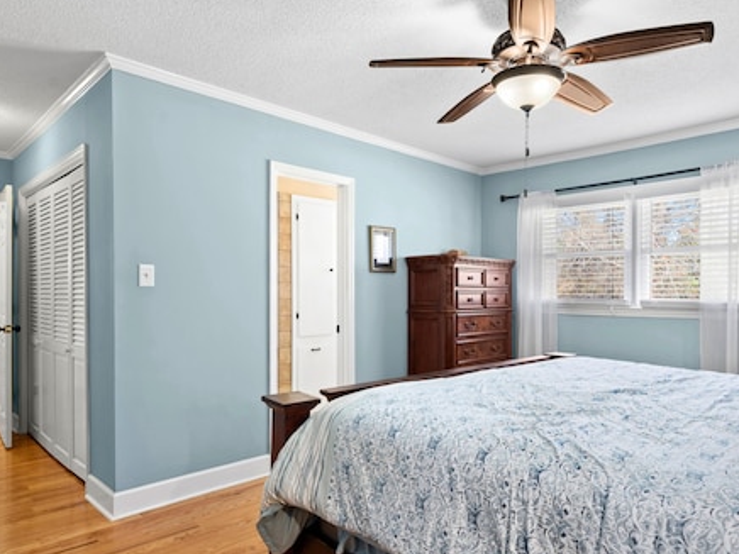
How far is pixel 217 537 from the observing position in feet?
8.76

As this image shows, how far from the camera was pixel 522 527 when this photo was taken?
1.19 meters

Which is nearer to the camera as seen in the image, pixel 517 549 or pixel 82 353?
pixel 517 549

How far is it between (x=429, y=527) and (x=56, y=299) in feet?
11.7

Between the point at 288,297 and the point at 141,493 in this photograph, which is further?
the point at 288,297

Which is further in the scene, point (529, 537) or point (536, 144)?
point (536, 144)

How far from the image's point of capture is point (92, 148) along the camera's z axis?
128 inches

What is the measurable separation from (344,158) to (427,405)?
285 cm

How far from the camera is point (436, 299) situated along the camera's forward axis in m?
4.42

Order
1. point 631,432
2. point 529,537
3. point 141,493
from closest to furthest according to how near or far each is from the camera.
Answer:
point 529,537 < point 631,432 < point 141,493

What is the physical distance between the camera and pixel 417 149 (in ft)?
15.6

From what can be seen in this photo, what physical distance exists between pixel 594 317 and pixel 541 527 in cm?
372

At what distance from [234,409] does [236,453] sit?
11.6 inches

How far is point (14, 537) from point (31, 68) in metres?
2.57

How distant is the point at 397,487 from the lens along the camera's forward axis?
4.89 ft

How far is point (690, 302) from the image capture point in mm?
3943

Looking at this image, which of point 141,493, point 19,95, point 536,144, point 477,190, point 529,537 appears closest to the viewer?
point 529,537

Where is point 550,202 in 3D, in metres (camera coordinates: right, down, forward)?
(1.69, -0.69, 4.81)

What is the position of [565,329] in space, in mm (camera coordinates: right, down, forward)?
(1812, 488, 4701)

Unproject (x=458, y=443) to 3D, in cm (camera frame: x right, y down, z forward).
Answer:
(25, 46, 143)

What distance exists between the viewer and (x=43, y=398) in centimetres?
431

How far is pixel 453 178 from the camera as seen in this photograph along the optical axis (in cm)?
518

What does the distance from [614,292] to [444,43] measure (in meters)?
2.77
